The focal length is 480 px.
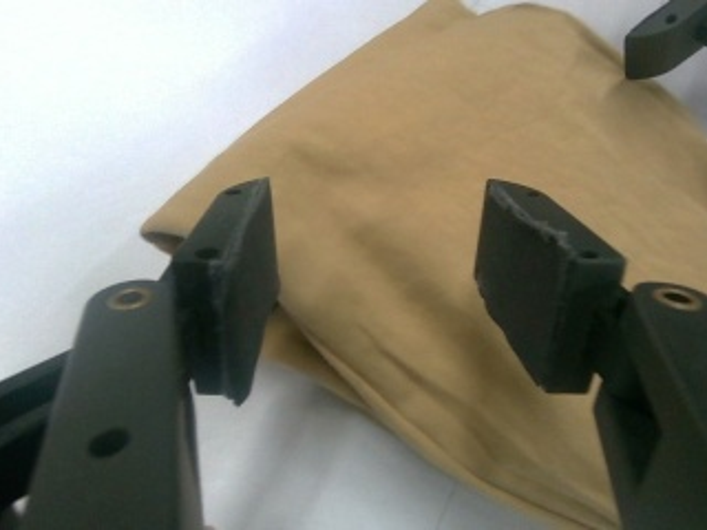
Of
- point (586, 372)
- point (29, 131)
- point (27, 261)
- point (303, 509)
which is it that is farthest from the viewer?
point (29, 131)

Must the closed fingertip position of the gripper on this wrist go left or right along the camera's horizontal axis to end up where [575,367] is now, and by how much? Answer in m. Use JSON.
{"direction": "right", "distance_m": 0.039}

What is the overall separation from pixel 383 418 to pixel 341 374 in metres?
0.02

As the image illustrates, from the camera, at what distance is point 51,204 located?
169 mm

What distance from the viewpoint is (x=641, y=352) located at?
0.235ft

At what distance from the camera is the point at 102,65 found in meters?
0.20

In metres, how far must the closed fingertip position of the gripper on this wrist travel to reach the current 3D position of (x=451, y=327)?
0.05

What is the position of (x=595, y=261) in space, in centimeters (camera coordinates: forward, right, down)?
(8.3, 4.2, -0.1)

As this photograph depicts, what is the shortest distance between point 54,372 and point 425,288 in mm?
108

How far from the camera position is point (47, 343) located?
14.6 centimetres

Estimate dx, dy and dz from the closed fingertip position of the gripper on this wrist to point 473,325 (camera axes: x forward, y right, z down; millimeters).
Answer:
(39, 34, 23)

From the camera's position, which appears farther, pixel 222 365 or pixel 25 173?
pixel 25 173

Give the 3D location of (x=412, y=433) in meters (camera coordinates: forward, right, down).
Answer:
(0.134, 0.016, 0.047)

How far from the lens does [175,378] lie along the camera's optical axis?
62mm

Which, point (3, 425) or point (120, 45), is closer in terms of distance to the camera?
point (3, 425)

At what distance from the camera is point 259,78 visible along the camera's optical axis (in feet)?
0.70

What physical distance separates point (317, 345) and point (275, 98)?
122 mm

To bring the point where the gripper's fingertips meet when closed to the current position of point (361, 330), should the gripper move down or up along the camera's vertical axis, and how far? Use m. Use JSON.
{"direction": "down", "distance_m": 0.024}

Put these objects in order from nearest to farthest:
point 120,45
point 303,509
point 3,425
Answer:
point 3,425, point 303,509, point 120,45

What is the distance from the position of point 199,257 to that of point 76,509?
0.150 ft

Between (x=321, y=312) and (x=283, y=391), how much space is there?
3.1cm

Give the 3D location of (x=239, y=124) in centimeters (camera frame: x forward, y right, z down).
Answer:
(20.0, -4.8, -5.9)

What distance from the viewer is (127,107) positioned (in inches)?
7.69

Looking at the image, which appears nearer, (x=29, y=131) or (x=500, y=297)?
(x=500, y=297)

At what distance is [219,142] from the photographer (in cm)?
19.4

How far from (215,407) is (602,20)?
0.29 metres

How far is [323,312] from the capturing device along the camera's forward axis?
14.0 cm
